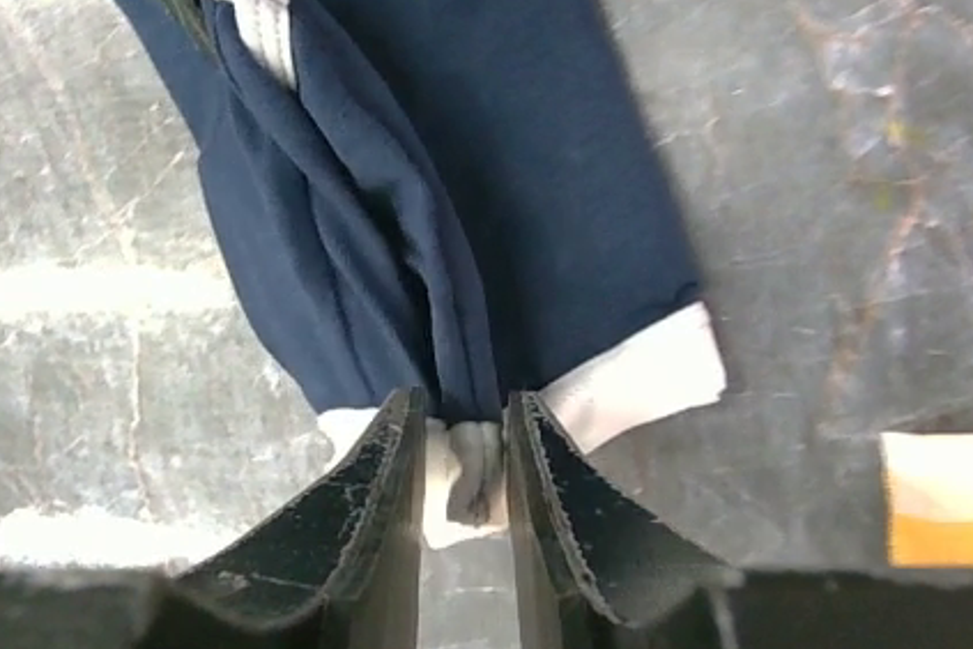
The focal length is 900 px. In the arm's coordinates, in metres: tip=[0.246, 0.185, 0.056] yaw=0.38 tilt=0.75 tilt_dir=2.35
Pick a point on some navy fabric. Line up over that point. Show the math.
Navy fabric: at (461, 155)
Spot straight below the gripper: (481, 408)
Offset right in the image ≈ -0.014 m
Offset up in the image ≈ 0.042 m
Image right, in the arm's axes = (cos(yaw), sin(yaw)) = (cos(0.38), sin(0.38)) = (0.929, 0.371)
Image up, in the arm's axes = (-sin(yaw), cos(yaw)) = (-0.371, 0.929)
Move = offset right · image right + offset up · image up = -0.014 · (0.929, 0.371) + 0.042 · (-0.371, 0.929) = (-0.029, 0.034) m
Target = tip + move = (0.246, 0.185) + (-0.029, 0.034) = (0.217, 0.219) m
Length of the move = √((-0.029)² + 0.034²) = 0.045 m
Lined up to begin with (within 0.02 m)? 0.045 ≥ 0.02, so no
